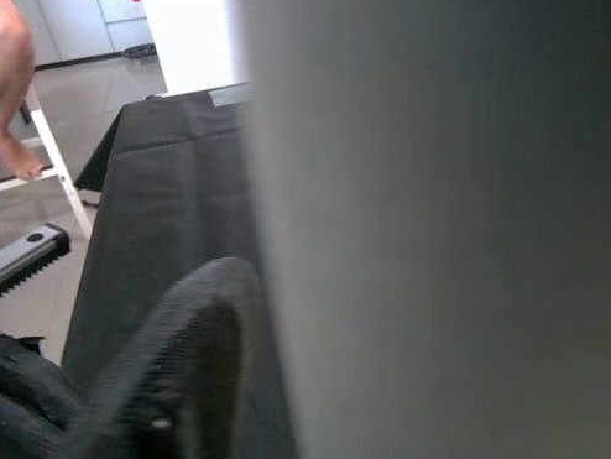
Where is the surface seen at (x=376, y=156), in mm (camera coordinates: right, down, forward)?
(7, -7, 46)

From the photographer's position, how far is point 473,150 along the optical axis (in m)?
0.044

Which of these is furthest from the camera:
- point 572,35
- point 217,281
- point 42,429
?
point 42,429

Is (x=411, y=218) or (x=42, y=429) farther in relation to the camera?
(x=42, y=429)

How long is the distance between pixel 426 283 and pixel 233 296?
0.146 feet

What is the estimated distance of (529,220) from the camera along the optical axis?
47mm

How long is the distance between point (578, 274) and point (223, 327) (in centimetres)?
5.3

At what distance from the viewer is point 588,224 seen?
0.047 meters

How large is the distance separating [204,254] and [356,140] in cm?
30.3

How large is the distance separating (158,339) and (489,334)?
0.147 feet

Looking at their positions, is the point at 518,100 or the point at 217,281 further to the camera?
the point at 217,281

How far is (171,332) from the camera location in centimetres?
7.4

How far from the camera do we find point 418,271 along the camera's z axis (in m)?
0.051

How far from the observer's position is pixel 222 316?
8.3 centimetres

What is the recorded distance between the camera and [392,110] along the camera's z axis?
0.044 meters

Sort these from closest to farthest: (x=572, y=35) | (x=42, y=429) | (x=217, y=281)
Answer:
(x=572, y=35), (x=217, y=281), (x=42, y=429)

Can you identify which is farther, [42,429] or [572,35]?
[42,429]

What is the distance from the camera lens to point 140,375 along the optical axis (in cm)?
6.7

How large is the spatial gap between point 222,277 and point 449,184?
5.4 cm

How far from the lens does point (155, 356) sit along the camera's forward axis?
0.069 metres

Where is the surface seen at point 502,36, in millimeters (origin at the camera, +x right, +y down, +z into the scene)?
(16, -16, 39)

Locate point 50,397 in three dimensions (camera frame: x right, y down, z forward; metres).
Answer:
(-0.074, 0.049, 0.151)

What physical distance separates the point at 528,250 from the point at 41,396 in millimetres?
150
